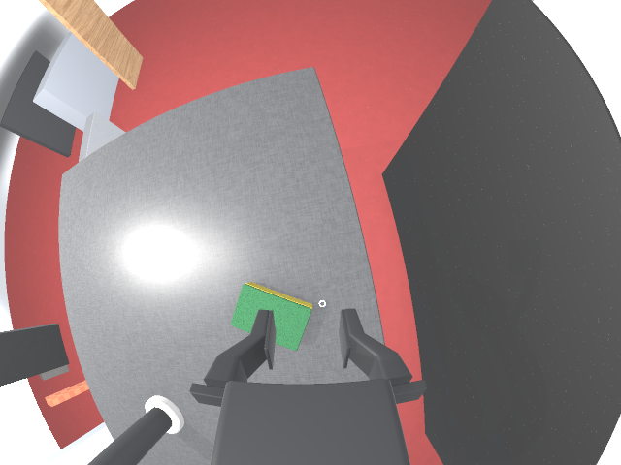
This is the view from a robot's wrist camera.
What's the image-vertical offset of the spot at pixel x=236, y=177 from the gripper's line in the wrist camera? 0.022m up
Q: how far are the fingertips from the sponge @ x=282, y=307? 0.188m
How far apart are the jaw tips and the spot at pixel x=229, y=286? 0.257m
Robot, how far are your fingertips from the spot at pixel x=175, y=200? 0.359m
